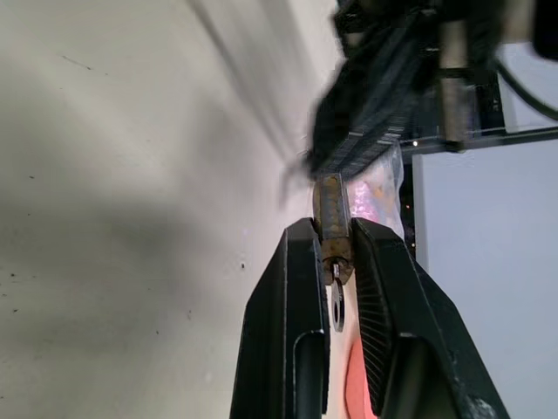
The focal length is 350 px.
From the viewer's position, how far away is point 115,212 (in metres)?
0.10

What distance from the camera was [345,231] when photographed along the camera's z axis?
0.09 meters

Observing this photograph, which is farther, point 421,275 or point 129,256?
point 129,256

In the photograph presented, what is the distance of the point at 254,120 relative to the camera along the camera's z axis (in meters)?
0.19

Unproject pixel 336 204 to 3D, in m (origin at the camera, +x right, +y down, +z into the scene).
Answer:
(0.018, -0.001, 0.101)

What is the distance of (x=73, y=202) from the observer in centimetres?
9.2

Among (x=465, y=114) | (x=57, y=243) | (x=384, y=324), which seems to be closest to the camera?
(x=384, y=324)

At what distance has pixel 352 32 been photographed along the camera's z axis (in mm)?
121

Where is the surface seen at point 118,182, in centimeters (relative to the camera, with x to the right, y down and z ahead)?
(-4.8, -0.8, 10.5)

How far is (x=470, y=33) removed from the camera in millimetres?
114

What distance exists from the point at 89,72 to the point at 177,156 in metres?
0.04

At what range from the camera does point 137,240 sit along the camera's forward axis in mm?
109

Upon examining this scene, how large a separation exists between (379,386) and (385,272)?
0.070 ft

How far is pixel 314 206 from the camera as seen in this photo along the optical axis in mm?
104

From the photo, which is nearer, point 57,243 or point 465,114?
point 57,243

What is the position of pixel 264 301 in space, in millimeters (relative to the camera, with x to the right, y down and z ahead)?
(-2, 18, 67)

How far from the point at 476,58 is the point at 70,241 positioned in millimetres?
139

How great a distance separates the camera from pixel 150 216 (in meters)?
0.11

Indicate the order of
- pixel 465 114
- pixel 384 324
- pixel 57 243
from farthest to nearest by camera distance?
pixel 465 114 > pixel 57 243 > pixel 384 324

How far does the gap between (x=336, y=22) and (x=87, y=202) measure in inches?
4.09

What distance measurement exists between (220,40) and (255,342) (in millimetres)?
148

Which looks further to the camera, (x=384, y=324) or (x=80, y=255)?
(x=80, y=255)

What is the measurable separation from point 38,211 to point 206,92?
8.8 centimetres
